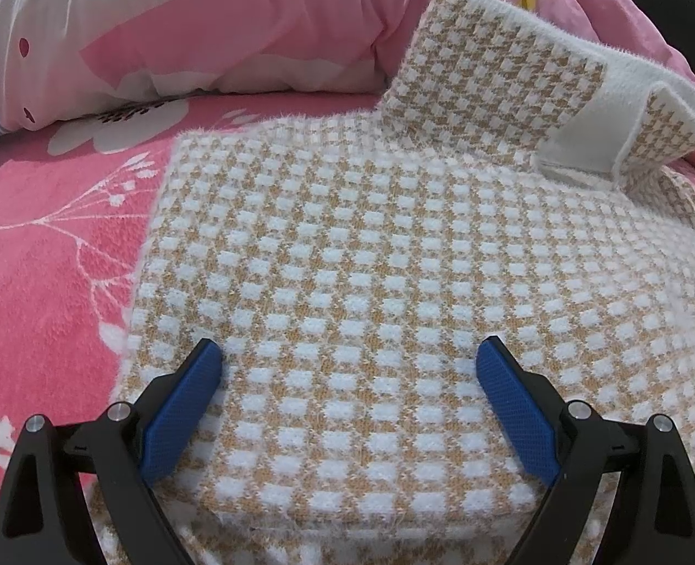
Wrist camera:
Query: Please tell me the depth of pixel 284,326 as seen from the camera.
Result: About 11.9 cm from the camera.
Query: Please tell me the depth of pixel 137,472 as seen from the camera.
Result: About 5.1 cm from the camera.
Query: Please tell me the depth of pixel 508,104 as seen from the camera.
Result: About 16.7 cm from the camera.
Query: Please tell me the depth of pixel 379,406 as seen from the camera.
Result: About 10.3 cm from the camera.
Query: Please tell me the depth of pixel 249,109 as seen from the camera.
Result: About 24.3 cm from the camera.
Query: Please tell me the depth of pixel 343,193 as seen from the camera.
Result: About 15.4 cm from the camera.
